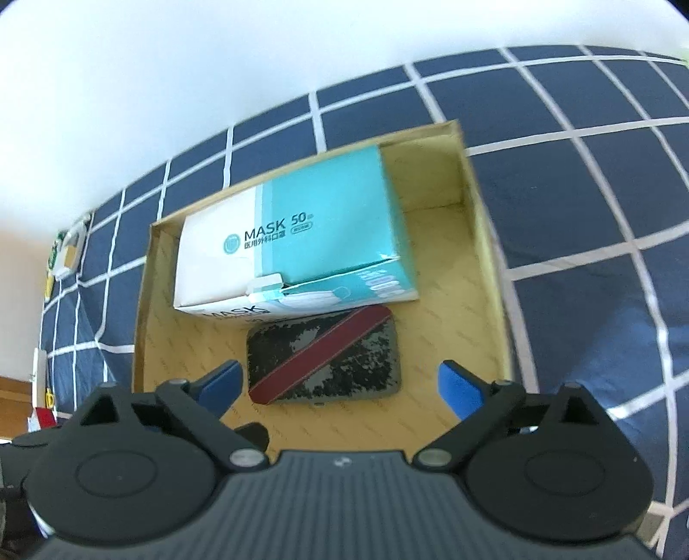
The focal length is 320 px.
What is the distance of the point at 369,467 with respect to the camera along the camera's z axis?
5.4cm

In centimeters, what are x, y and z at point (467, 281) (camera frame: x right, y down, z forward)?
(11.5, -0.5, 27.8)

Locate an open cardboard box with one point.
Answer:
(487, 241)

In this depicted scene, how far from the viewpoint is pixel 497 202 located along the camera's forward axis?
294 mm

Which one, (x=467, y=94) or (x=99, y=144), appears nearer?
(x=467, y=94)

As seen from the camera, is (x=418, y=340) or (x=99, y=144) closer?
(x=418, y=340)

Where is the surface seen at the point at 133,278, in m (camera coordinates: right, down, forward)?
(-0.357, -0.015, 0.464)

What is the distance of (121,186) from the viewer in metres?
0.57

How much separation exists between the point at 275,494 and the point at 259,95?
53.6 centimetres

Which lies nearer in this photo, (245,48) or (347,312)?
(347,312)

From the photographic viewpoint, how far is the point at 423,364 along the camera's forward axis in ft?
0.89

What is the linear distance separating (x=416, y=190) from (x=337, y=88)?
0.27 meters

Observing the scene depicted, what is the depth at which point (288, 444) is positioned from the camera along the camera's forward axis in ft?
0.95

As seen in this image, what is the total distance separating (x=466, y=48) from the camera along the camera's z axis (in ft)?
1.19

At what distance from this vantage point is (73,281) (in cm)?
56.3

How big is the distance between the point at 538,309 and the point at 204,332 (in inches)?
14.23

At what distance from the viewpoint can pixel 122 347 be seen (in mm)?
427

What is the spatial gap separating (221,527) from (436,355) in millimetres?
253
